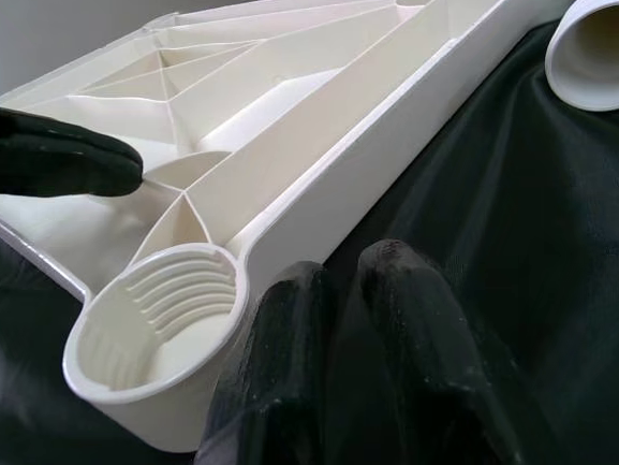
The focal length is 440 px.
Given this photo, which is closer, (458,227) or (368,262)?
(368,262)

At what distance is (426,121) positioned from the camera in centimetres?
18.5

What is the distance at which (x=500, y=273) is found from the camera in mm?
136

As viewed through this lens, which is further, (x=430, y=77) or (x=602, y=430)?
(x=430, y=77)

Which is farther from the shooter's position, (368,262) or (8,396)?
(8,396)

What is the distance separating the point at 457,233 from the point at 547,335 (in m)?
0.05

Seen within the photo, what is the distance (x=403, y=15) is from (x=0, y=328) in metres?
0.26

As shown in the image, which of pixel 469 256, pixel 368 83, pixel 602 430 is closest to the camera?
pixel 602 430

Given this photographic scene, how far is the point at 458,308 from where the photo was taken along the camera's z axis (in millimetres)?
67

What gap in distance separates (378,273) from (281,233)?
2.00 inches

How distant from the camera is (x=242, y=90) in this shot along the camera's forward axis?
28.1cm

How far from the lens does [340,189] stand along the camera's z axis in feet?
0.49

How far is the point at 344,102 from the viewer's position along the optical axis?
19.4 centimetres

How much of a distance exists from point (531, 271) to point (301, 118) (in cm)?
10.3

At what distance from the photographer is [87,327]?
0.350 ft

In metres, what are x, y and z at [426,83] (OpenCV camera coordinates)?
(0.048, -0.061, 0.177)

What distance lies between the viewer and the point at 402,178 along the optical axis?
181 mm

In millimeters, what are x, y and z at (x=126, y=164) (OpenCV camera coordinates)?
(-70, -26, 165)

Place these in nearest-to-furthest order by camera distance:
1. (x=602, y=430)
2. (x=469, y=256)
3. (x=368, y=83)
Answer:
1. (x=602, y=430)
2. (x=469, y=256)
3. (x=368, y=83)

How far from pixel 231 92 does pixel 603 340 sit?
0.24 m

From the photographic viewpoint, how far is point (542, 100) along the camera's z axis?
194mm

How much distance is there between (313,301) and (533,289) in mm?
84

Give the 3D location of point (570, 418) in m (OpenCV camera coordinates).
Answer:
(0.059, 0.042, 0.097)
